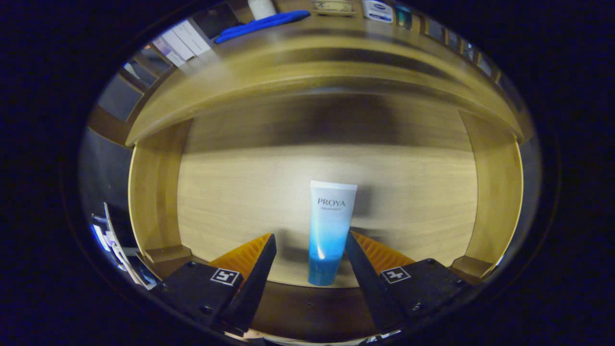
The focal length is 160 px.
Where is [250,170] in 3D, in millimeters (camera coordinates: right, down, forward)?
(-77, -7, 183)

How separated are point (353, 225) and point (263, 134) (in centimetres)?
16.9

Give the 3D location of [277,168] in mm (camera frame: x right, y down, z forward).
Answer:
(-40, -9, 180)

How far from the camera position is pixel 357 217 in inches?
6.24

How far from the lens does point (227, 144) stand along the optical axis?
194 millimetres

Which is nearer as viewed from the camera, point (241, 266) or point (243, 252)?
point (241, 266)

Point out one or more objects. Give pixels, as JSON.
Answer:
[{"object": "wooden drawer", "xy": [158, 192]}, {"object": "white-to-blue cosmetic tube", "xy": [330, 230]}]

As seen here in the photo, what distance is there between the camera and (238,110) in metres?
0.205

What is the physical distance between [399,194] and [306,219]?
11.2 cm

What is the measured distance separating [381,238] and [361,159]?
10.7cm

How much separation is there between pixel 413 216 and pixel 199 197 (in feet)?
0.959

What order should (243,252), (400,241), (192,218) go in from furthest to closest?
1. (192,218)
2. (400,241)
3. (243,252)

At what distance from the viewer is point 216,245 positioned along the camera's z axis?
6.57 inches

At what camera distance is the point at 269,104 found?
0.200 m

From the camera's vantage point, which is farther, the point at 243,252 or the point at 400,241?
the point at 400,241

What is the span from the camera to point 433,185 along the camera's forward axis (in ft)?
0.494

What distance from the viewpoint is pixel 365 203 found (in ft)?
0.525

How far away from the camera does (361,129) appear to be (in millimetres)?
176
